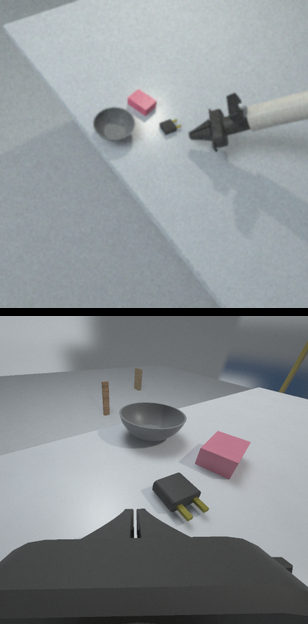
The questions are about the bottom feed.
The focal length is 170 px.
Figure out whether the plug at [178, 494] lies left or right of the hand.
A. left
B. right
B.
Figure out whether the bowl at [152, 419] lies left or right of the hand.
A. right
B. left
A.
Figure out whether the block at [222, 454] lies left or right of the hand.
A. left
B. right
B.
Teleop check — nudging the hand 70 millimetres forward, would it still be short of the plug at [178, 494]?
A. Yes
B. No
B.
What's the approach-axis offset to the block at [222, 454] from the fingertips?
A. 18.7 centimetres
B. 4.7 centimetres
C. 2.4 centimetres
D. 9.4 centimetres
D.
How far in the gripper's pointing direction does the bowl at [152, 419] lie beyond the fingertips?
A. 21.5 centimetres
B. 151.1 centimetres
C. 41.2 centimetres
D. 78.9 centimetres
A.
